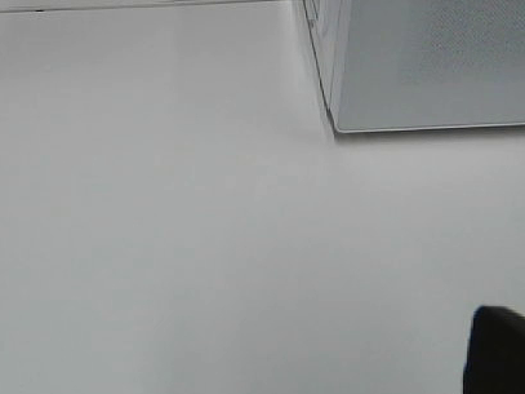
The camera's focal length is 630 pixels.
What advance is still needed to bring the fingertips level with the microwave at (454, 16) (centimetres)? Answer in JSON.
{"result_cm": 36.1}
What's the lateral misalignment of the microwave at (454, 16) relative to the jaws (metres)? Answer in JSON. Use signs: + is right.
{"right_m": 0.176}
